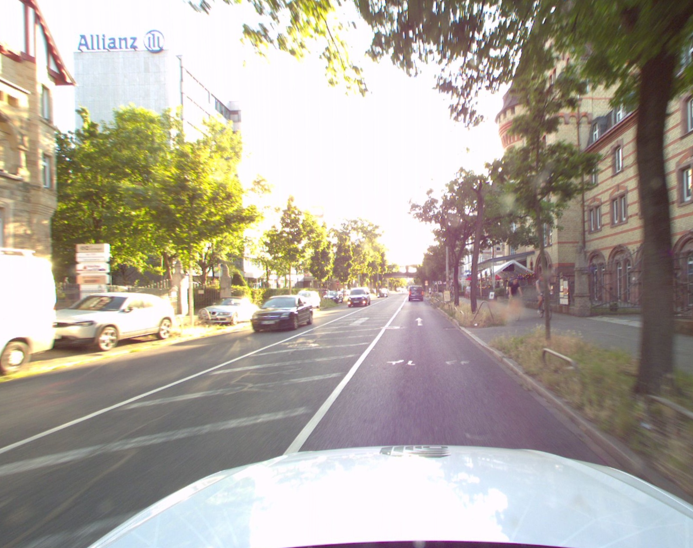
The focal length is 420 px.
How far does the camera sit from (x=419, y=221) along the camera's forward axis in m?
29.7

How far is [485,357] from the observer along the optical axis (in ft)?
28.4

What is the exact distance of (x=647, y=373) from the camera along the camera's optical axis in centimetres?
437

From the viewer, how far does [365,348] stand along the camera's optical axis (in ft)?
35.4

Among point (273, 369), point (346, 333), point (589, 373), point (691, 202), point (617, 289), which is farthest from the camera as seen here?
point (617, 289)

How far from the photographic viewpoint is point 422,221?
94.8 ft

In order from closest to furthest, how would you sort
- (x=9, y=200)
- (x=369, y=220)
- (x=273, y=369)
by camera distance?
(x=273, y=369), (x=9, y=200), (x=369, y=220)

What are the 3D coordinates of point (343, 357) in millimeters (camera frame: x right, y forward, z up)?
(-15, 9408, -1854)

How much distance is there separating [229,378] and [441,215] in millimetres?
20605

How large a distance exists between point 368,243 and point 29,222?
54.0 m

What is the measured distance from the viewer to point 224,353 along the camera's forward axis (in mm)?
11020

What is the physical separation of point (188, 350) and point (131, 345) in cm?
273

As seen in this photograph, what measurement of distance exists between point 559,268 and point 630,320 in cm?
1686

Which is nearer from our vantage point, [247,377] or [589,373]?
[589,373]

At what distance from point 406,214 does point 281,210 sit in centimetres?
1118

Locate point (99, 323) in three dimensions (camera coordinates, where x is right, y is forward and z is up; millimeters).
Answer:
(-6600, 12509, -1368)

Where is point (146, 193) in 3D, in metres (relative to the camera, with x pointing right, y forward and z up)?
(-7.53, 17.61, 3.06)

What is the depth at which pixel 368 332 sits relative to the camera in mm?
14908

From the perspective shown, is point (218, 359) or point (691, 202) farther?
point (691, 202)

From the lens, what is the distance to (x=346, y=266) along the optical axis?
5567cm

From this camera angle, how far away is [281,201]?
3610 cm

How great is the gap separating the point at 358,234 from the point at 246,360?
6244 cm

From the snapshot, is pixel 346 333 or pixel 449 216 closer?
pixel 346 333
